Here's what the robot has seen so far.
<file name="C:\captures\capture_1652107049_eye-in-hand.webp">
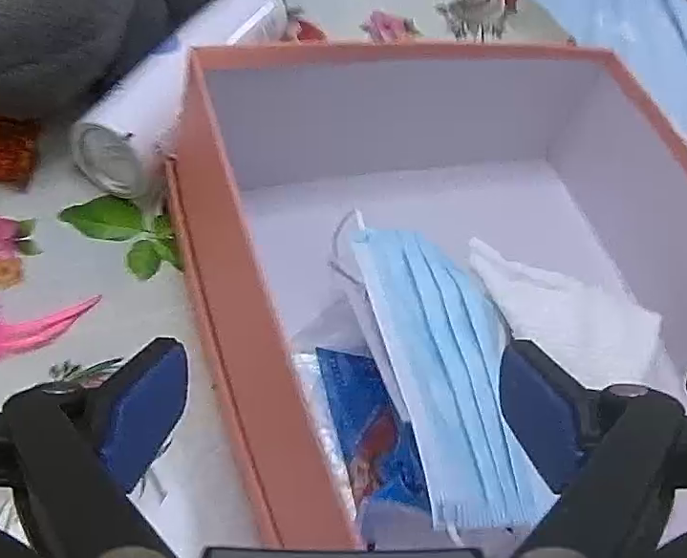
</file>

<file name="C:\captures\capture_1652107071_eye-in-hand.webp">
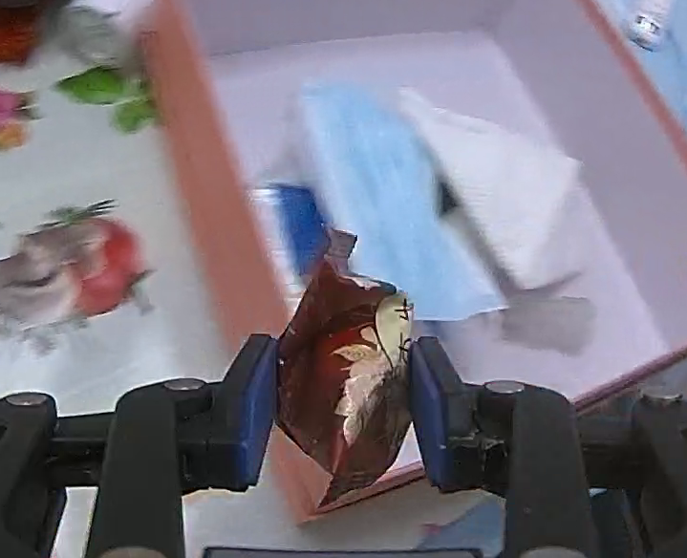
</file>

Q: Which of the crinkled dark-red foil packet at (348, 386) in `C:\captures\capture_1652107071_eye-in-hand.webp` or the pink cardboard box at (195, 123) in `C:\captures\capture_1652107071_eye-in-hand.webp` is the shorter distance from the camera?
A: The crinkled dark-red foil packet
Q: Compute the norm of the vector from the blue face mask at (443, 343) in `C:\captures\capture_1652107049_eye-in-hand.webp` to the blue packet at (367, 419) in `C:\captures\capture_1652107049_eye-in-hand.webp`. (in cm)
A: 6.2 cm
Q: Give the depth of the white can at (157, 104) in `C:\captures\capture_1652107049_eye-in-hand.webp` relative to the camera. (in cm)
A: 41.2 cm
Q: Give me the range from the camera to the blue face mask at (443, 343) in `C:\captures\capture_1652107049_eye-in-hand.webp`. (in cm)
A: 34.8 cm
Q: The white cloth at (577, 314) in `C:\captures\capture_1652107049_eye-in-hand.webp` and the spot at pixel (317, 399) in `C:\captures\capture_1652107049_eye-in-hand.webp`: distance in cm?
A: 15.1 cm
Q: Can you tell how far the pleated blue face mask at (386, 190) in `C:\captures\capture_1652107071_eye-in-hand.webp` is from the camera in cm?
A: 41.2 cm
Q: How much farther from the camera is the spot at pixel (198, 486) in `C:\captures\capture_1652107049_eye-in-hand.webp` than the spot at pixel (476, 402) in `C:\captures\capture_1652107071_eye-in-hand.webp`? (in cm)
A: 23.8 cm
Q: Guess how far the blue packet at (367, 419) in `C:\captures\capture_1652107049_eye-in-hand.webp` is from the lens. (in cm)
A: 37.3 cm
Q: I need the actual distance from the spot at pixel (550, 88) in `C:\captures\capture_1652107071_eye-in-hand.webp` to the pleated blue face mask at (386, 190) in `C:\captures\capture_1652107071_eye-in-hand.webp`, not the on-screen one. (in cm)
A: 22.8 cm
